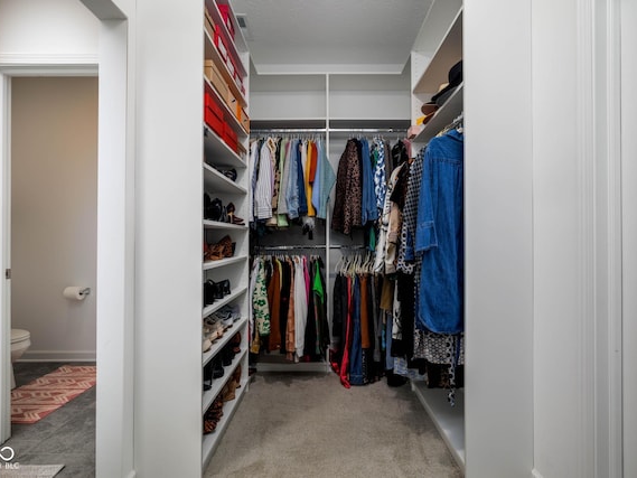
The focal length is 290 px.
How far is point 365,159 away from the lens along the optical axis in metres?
2.27

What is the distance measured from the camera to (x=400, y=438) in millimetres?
1579

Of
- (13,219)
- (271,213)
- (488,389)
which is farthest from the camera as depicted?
(13,219)

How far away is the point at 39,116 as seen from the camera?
265cm

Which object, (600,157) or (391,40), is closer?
(600,157)

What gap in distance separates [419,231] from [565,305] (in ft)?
1.92

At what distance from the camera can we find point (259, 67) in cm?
256

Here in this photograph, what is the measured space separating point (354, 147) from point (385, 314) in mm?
1306

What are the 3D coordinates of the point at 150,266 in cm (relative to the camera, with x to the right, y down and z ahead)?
(-71, 12, 124)

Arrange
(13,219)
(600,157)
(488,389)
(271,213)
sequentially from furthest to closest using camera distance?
(13,219), (271,213), (488,389), (600,157)

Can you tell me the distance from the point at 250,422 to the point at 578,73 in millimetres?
2239

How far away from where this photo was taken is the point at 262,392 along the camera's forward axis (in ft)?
6.90

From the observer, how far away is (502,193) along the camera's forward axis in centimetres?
118

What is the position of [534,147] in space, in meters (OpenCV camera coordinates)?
(0.90, -0.38, 1.18)

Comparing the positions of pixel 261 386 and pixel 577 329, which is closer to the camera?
pixel 577 329

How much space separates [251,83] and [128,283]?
6.57ft

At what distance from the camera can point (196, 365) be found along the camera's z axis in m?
1.26

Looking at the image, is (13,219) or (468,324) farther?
(13,219)

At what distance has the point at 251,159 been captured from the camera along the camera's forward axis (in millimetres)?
2213

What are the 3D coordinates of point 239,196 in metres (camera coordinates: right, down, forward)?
(-0.58, -0.31, 2.12)

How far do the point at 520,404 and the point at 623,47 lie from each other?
4.44 ft

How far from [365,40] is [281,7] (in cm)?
70

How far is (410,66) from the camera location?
7.25ft
